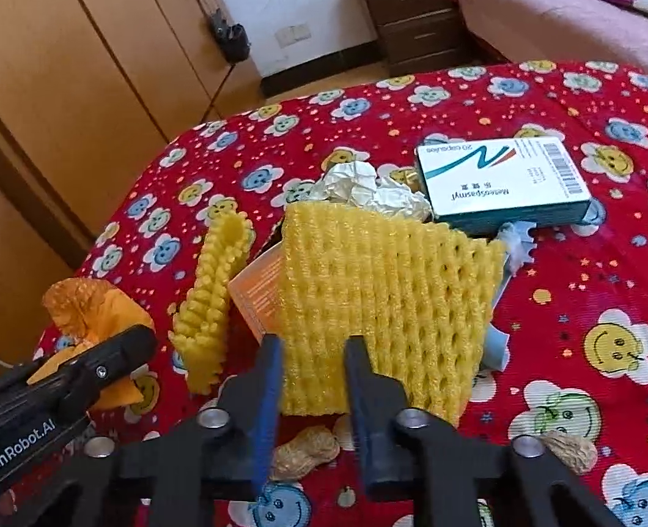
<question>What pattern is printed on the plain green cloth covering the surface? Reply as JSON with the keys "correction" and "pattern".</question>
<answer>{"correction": "the cloth is red, not plain green", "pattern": "smiling flowers with small dots and stars"}</answer>
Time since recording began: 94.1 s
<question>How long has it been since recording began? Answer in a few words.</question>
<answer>94.1 seconds</answer>
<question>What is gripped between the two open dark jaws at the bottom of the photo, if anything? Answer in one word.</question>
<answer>Nothing</answer>
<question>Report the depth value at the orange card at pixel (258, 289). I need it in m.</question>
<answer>0.159 m.</answer>
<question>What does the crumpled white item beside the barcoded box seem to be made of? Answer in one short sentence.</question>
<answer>It seems to be made of thin paper, like a tissue.</answer>
